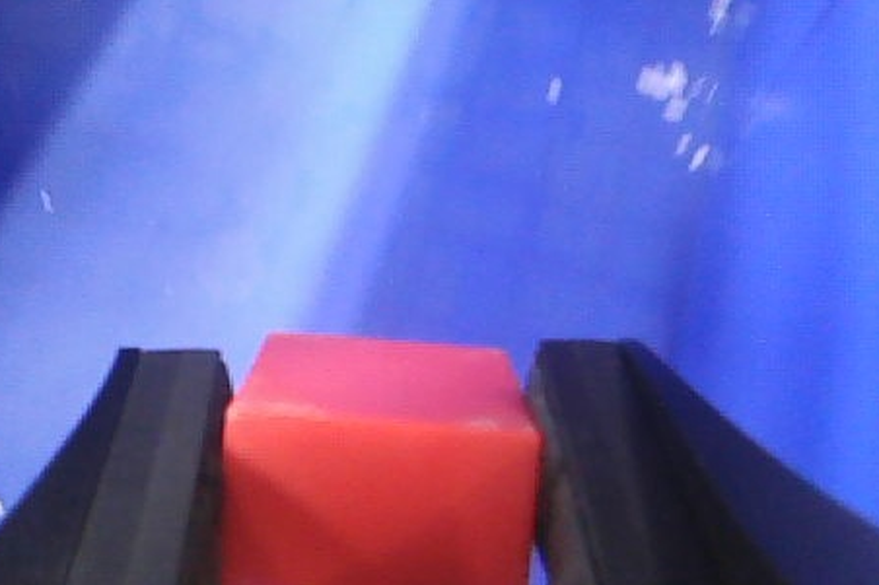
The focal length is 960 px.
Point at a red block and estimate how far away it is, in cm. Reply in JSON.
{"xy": [380, 502], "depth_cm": 9.7}
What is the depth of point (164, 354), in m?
0.10
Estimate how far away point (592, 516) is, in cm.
8.3
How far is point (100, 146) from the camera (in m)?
0.37
